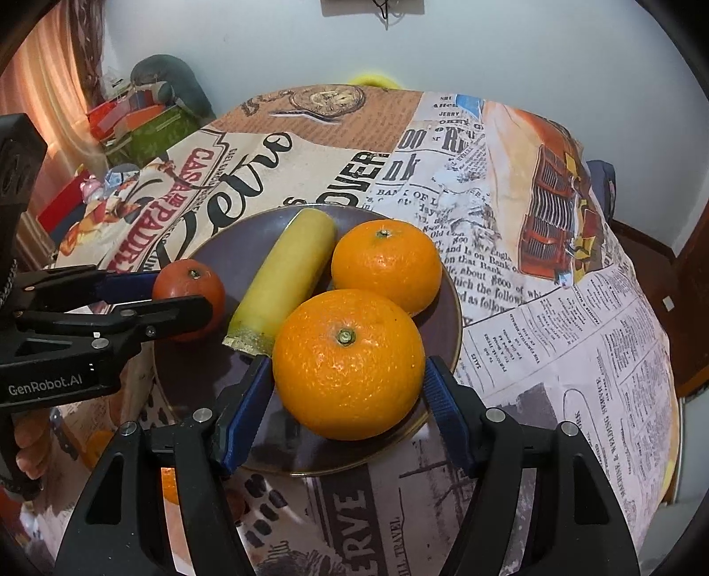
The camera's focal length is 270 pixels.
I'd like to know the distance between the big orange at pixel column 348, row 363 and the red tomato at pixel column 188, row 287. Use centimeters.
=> ~9.6 cm
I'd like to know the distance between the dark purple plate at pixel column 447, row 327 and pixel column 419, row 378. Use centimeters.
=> ~5.5 cm
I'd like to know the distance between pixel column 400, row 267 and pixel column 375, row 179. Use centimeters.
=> ~17.5 cm
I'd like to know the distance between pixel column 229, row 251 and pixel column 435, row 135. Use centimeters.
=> ~28.9 cm
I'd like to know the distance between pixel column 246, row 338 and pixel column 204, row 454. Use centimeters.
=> ~7.8 cm
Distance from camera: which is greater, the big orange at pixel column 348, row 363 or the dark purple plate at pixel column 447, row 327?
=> The dark purple plate
